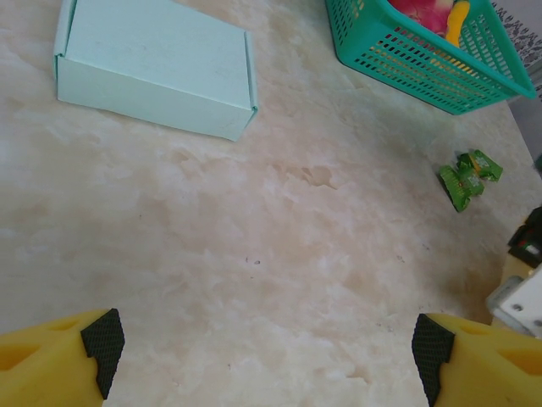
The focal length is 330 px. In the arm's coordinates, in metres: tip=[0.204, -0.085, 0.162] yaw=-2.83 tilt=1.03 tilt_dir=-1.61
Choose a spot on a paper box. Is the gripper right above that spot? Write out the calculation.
Paper box: pixel (157, 61)
Where the gripper would land: (148, 356)
Error right in the picture ~ -0.038 m, ignoring height (the point only appears right of the landing spot because of the viewpoint)
Error up in the picture ~ 0.205 m
Picture right, in the arm's axes = (cos(yaw), sin(yaw)) = (cos(-2.83), sin(-2.83)) = (-0.952, -0.307)
Picture up, in the arm's axes = (-sin(yaw), cos(yaw)) = (0.307, -0.952)
Move = error right * picture right + error up * picture up = -0.038 * (-0.952, -0.307) + 0.205 * (0.307, -0.952) = (0.099, -0.183) m
Target = tip + move = (0.204, -0.085) + (0.099, -0.183) = (0.303, -0.268) m
Distance to move = sqrt(0.099**2 + (-0.183)**2) = 0.208 m
Lined up (within 0.02 m)? 0.208 >= 0.02, so no
